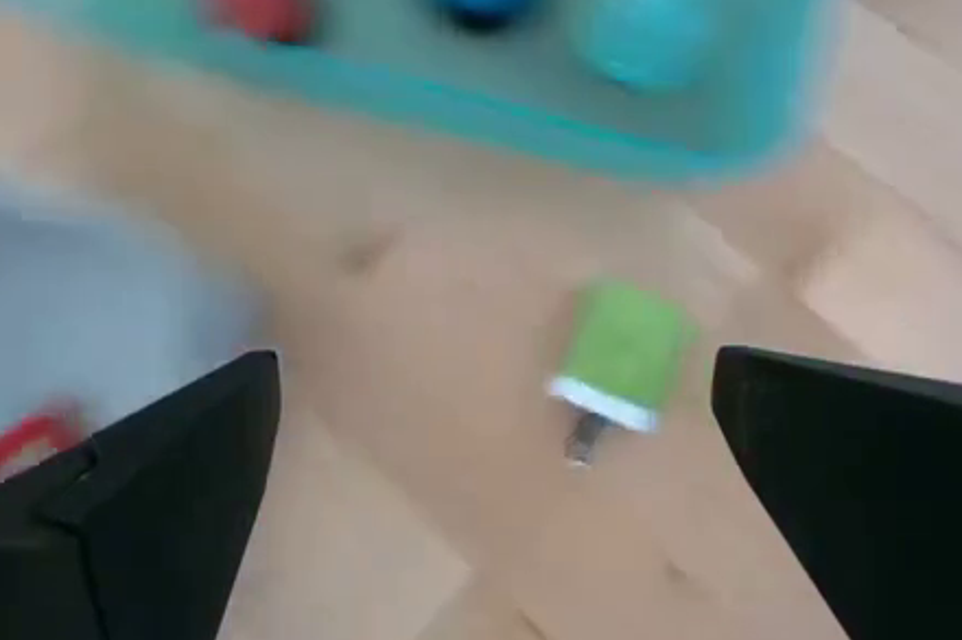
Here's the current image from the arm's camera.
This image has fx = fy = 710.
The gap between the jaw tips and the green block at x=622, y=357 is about 11.4 centimetres.
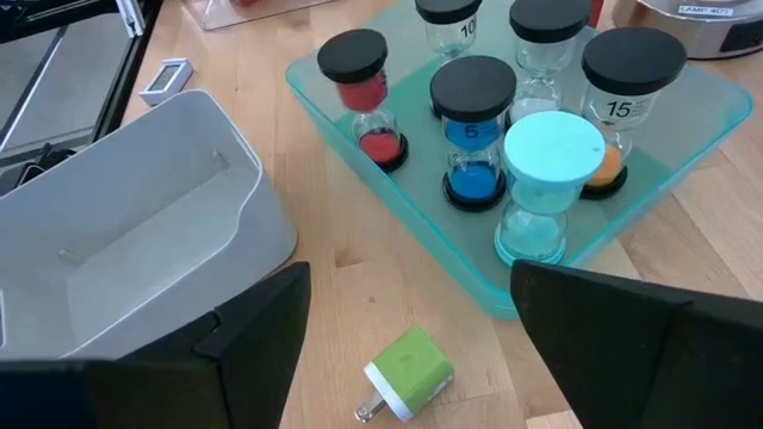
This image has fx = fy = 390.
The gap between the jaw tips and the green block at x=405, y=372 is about 11.3 centimetres.
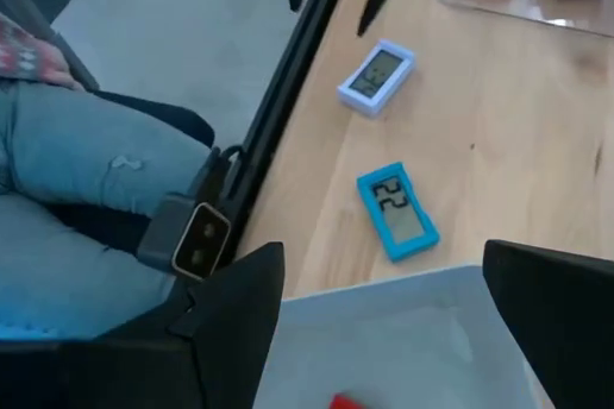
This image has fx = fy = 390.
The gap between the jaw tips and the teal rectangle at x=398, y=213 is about 15.4 centimetres.
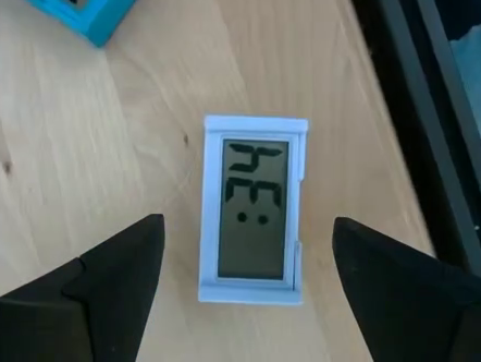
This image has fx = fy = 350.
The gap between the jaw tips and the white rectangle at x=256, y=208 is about 1.2 centimetres.
